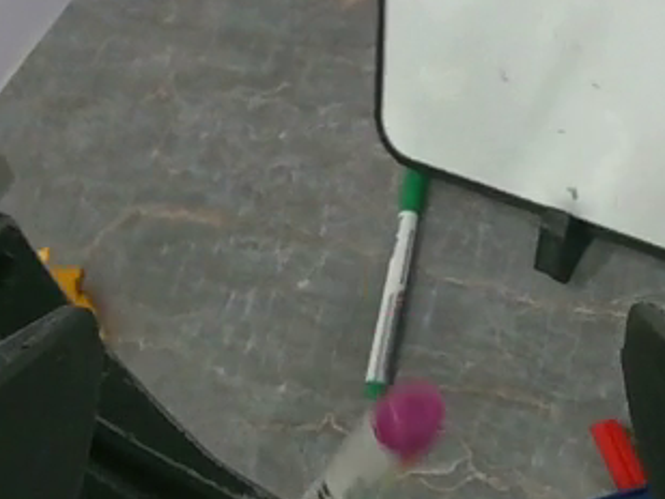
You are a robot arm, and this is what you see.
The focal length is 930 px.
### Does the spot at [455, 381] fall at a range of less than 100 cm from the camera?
yes

